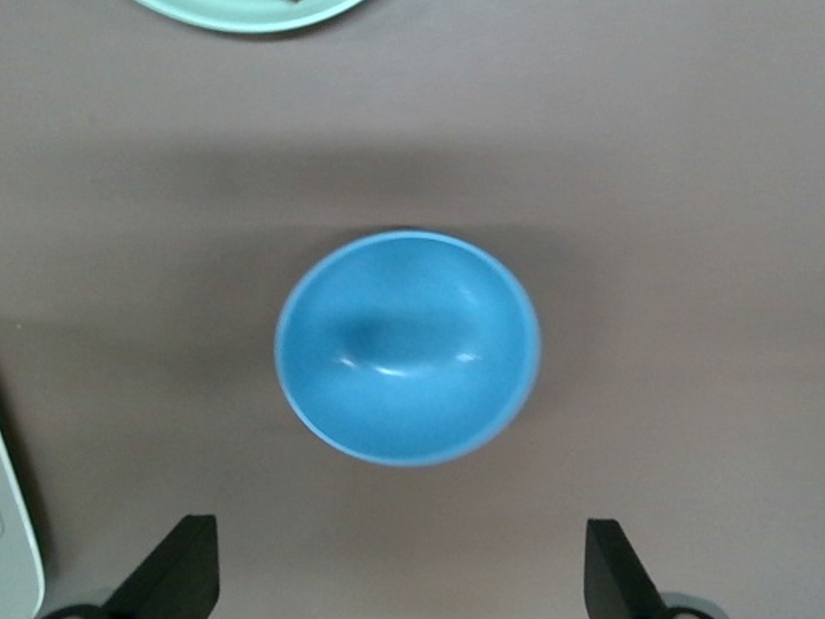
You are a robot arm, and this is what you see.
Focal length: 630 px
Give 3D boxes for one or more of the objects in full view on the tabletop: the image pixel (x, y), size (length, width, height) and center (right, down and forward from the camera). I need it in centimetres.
1. blue bowl: [396, 348]; [13.3, 12.4, 5.3]; [-0.3, 1.8, 35.3] cm

